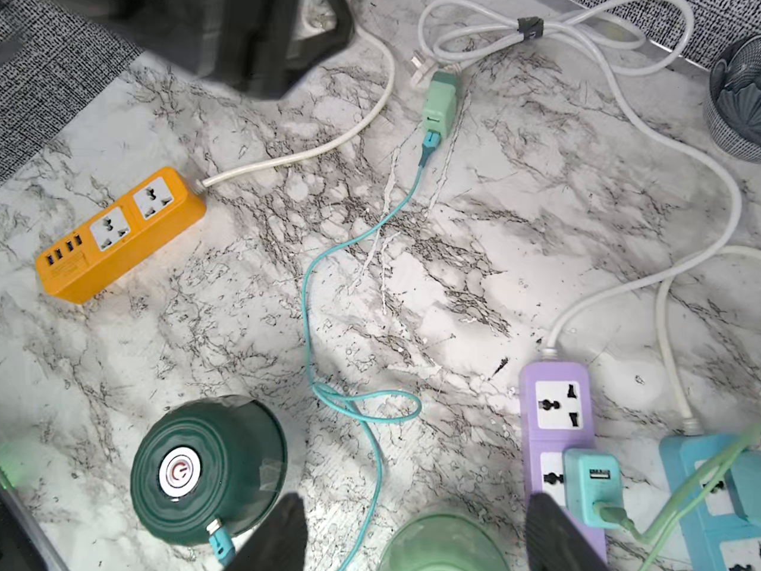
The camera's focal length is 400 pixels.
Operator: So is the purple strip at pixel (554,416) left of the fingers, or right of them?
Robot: Right.
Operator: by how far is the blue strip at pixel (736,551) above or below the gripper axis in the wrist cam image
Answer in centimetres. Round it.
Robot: 18 cm down.
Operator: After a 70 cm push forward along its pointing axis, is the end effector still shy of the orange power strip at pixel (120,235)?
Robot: No.
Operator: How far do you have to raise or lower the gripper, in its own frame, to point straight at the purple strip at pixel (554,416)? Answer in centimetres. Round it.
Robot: 13 cm down.
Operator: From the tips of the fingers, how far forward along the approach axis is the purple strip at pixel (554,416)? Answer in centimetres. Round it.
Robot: 18 cm.
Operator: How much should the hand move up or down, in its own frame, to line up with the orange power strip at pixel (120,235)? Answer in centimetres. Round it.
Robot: 4 cm down.
